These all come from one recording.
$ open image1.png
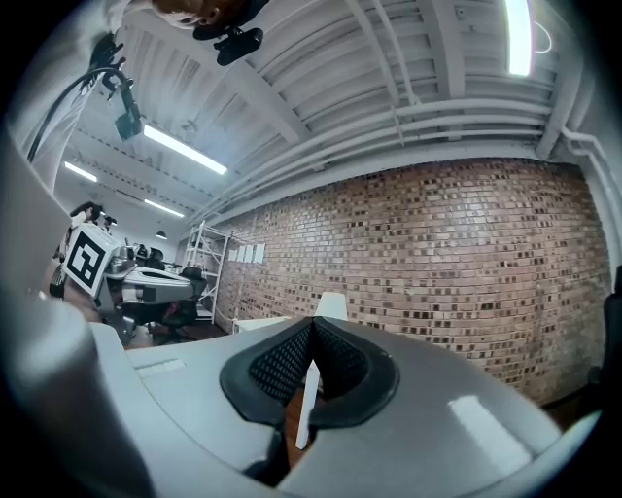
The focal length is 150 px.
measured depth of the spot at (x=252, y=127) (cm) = 158
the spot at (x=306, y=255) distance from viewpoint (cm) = 163
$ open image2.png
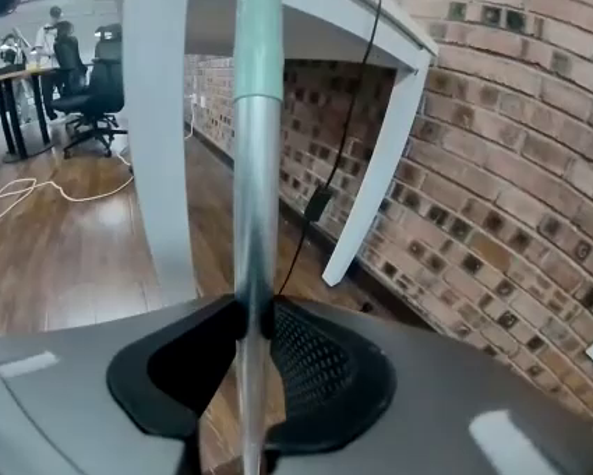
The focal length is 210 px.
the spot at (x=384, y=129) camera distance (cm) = 44
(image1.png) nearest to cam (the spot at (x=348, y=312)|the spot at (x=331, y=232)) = spot at (x=348, y=312)
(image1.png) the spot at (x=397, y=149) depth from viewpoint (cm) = 135
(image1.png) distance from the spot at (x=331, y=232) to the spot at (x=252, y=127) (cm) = 178
